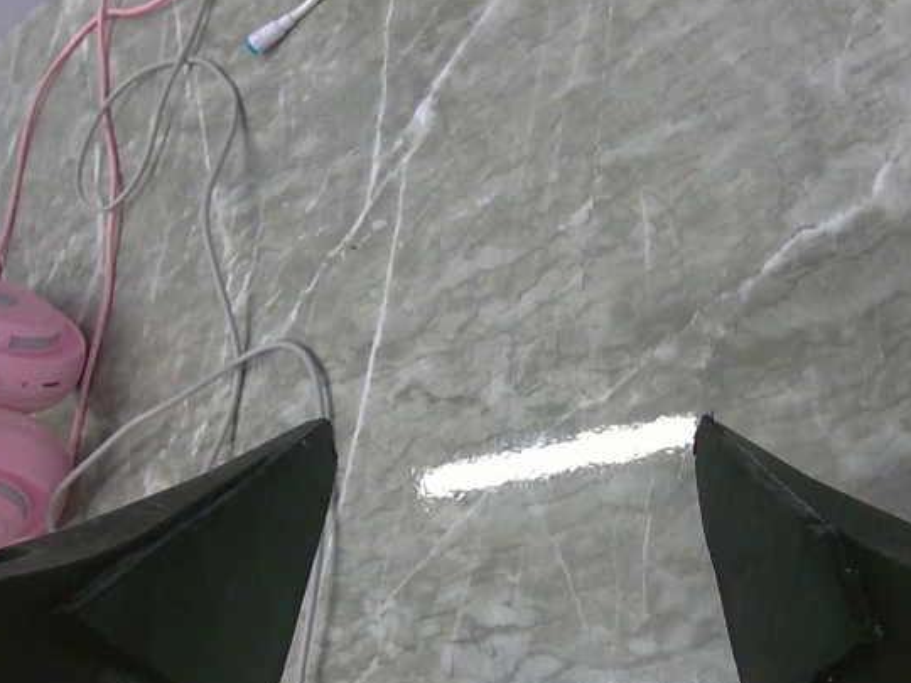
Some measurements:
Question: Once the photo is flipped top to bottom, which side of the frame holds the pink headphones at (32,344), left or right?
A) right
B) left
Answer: B

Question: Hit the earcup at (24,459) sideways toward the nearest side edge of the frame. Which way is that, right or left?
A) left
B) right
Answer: A

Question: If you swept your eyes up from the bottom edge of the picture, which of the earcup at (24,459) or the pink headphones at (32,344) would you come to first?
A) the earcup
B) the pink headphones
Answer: A

